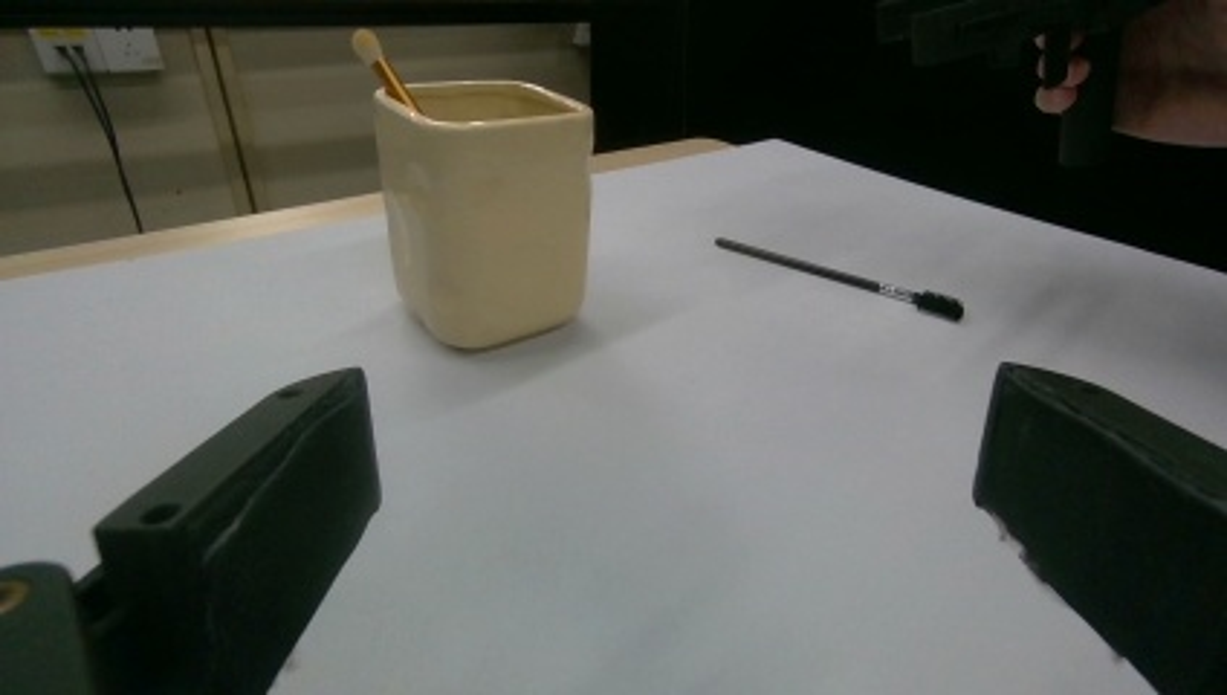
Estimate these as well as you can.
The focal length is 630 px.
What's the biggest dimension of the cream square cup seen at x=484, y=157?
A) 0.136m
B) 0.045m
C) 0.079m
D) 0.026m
A)
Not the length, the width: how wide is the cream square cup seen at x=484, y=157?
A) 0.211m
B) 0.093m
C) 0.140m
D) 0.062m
B)
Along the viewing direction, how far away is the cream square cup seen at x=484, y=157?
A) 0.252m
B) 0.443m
A)
